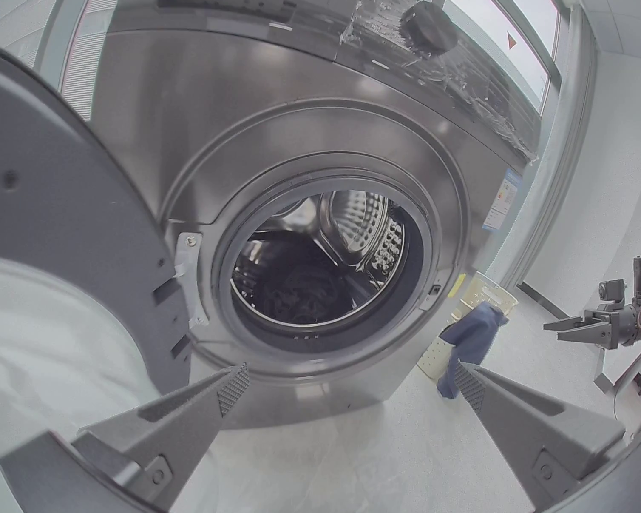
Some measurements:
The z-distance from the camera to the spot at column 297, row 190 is 214 mm.
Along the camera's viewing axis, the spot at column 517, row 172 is 269 mm out.
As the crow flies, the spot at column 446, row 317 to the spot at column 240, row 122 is 495 mm.
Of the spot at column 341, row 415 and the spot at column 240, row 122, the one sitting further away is the spot at column 341, row 415.
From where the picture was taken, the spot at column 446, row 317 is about 424 mm away.
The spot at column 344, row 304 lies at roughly 471 mm from the camera.
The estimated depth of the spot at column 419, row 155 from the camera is 227 mm.
